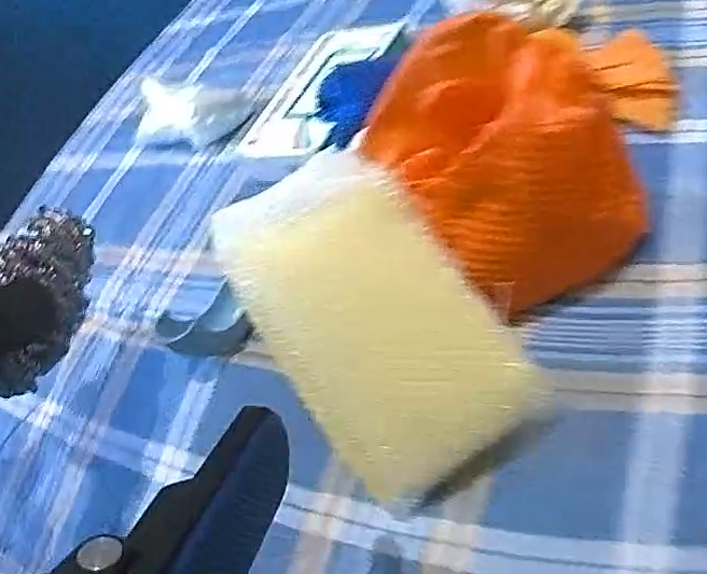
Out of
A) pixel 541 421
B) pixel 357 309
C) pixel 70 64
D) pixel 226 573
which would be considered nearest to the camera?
pixel 226 573

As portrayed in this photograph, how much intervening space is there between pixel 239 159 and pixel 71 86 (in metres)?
0.620

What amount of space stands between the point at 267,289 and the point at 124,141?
31.5 cm

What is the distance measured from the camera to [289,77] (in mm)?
370

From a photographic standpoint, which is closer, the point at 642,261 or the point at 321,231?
the point at 321,231

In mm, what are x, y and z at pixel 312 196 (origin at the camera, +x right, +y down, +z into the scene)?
(-11, -22, 164)

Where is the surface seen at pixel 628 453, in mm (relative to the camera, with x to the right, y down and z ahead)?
(72, 46, 163)

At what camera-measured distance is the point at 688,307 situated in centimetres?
18.0

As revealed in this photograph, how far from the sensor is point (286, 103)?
321 mm

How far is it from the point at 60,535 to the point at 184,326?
0.344ft

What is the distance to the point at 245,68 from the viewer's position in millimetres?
408

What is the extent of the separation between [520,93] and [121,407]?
20.6cm

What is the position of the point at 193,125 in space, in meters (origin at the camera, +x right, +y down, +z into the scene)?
(-0.088, -0.083, 0.339)

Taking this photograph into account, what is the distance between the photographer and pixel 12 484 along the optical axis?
0.889 feet

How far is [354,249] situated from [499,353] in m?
0.045

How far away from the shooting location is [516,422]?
184mm

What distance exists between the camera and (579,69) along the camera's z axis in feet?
0.529

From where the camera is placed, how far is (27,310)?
0.636ft

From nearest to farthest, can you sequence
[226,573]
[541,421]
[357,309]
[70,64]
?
1. [226,573]
2. [357,309]
3. [541,421]
4. [70,64]

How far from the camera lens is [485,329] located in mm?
164

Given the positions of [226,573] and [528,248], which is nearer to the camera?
[226,573]

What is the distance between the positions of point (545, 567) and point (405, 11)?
0.331m
